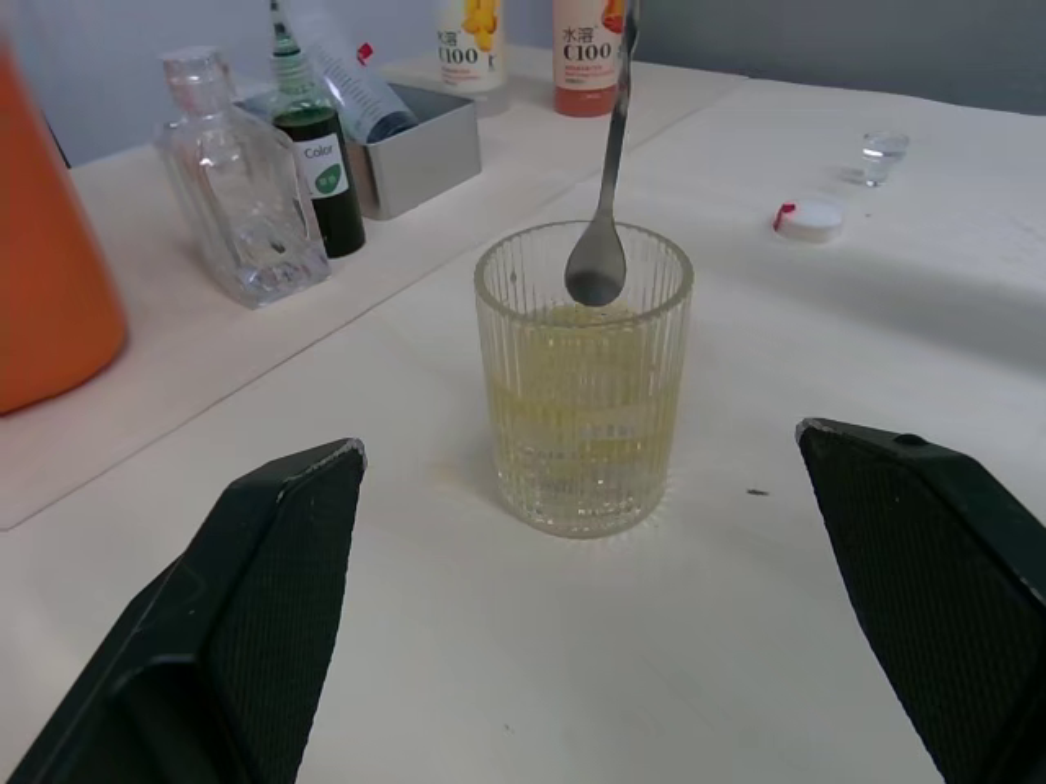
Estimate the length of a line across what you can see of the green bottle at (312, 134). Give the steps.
Physical size ≈ 12.3 cm
Endpoints: (275, 43), (358, 248)
Size in the image = √((358 - 275)² + (248 - 43)²) = 221 px
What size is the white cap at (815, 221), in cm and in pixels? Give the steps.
Physical size ≈ 3.9 cm
Endpoints: (776, 215), (842, 226)
Size in the image = √((842 - 776)² + (226 - 215)²) = 67 px
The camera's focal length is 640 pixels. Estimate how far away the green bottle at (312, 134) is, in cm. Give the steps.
Distance = focal length × physical size / size in the image = 640 × 12.3 / 221 = 35.6 cm
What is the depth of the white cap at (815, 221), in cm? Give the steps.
Distance = focal length × physical size / size in the image = 640 × 3.9 / 67 = 37.3 cm
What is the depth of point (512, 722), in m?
0.187
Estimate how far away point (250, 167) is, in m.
0.339
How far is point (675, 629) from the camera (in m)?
0.208
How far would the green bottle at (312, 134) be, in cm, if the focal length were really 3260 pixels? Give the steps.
Distance = focal length × physical size / size in the image = 3260 × 12.3 / 221 = 181.4 cm
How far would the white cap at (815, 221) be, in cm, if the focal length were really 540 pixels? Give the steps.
Distance = focal length × physical size / size in the image = 540 × 3.9 / 67 = 31.4 cm
